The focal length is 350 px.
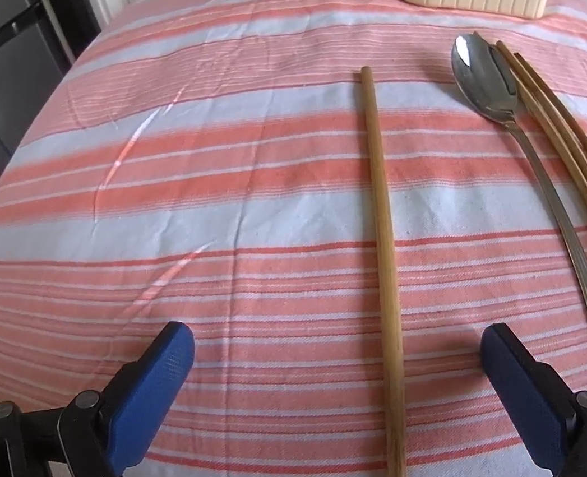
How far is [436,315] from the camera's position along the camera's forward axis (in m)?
0.113

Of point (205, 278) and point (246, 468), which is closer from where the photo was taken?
point (246, 468)

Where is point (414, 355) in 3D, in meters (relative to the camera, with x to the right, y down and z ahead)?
(0.040, 0.040, 0.106)

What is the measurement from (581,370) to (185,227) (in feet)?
0.566

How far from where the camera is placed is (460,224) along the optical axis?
0.130 meters

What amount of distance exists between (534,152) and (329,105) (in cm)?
11.3

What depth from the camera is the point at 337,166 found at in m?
0.154

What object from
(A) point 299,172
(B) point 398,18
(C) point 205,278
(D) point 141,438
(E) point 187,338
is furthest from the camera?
(B) point 398,18

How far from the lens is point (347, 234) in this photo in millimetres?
135

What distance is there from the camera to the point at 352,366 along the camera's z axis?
10.8 cm

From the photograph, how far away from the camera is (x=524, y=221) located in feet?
0.411

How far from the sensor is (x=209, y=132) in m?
0.180

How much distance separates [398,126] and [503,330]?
11.4 centimetres

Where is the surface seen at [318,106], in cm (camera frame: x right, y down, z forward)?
(1.3, -7.2, 17.9)

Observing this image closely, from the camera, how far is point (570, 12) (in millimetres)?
239

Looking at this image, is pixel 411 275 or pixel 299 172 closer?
pixel 411 275

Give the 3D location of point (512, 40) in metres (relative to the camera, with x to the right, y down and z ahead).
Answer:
(0.171, -0.159, 0.202)

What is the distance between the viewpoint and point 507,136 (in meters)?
0.152

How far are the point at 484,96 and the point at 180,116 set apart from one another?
17.7 centimetres

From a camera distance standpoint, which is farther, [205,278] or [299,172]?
[299,172]

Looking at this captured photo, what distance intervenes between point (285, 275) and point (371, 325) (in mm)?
37

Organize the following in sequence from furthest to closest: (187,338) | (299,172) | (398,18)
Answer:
(398,18), (299,172), (187,338)

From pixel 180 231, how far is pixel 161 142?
66mm
